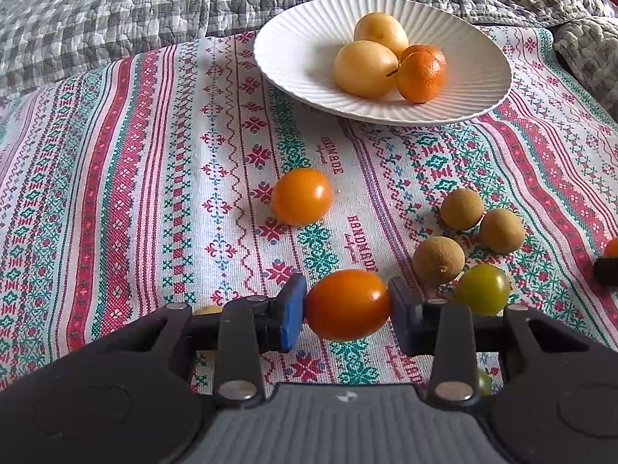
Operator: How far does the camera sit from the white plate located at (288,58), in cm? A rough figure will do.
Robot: about 27 centimetres
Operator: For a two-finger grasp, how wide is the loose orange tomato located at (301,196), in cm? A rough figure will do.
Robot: about 4 centimetres
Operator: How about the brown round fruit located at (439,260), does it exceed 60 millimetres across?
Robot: no
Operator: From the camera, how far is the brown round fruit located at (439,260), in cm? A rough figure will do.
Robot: about 18 centimetres
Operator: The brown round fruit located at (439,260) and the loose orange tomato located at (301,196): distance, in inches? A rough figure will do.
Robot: about 3 inches
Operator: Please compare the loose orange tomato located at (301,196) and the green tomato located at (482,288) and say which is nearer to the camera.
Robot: the green tomato
